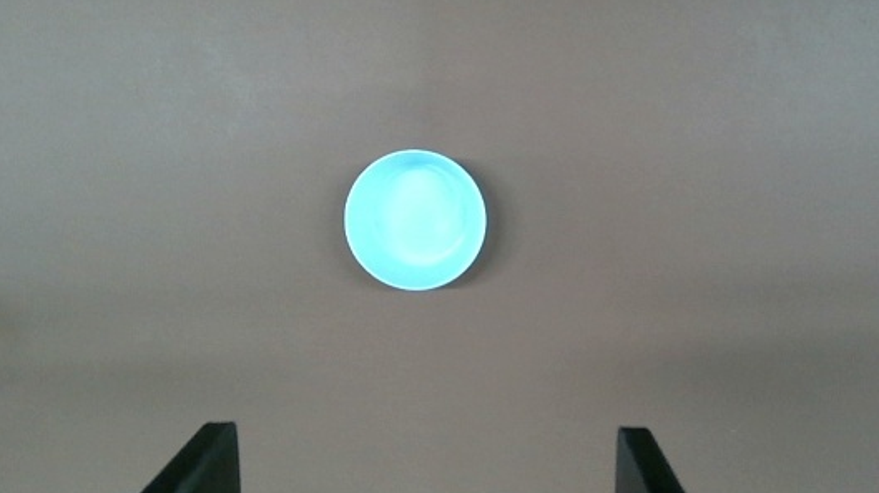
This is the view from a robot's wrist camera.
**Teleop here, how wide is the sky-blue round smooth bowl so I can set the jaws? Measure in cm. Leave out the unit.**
12.3

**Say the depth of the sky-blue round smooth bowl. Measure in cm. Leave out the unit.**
58.1

